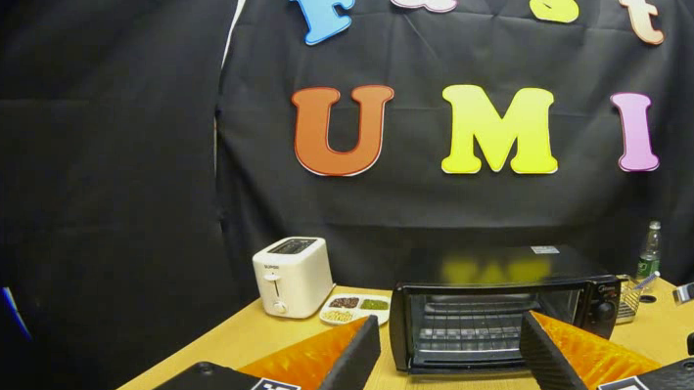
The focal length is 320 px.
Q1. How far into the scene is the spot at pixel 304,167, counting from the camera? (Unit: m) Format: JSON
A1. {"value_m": 0.883}

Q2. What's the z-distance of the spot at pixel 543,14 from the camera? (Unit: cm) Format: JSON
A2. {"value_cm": 68.6}

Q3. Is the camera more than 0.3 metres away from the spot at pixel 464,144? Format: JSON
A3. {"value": true}

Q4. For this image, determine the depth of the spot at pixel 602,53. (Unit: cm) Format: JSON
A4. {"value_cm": 62.8}

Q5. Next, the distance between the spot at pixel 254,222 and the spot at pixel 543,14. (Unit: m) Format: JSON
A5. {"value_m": 1.169}

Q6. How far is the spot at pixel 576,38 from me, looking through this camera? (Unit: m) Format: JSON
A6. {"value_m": 0.658}

